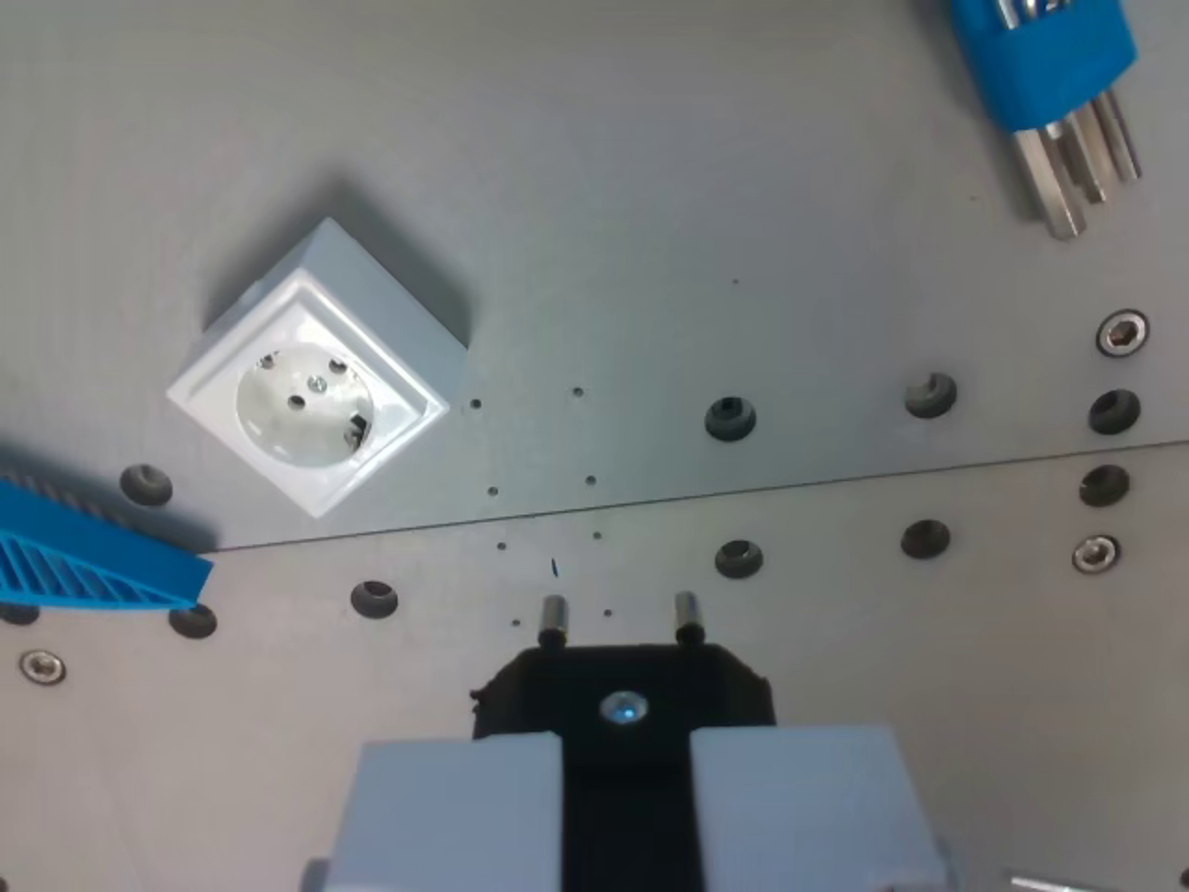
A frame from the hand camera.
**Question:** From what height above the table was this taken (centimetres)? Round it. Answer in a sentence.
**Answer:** The camera is at 35 centimetres.

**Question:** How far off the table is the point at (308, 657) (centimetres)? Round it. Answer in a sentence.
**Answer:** It's 0 centimetres up.

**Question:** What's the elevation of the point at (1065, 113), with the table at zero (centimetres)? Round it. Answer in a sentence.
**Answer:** Its height is 2 centimetres.

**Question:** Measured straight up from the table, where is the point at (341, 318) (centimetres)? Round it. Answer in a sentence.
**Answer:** Its height is 5 centimetres.

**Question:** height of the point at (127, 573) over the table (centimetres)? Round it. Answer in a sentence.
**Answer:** Its height is 3 centimetres.

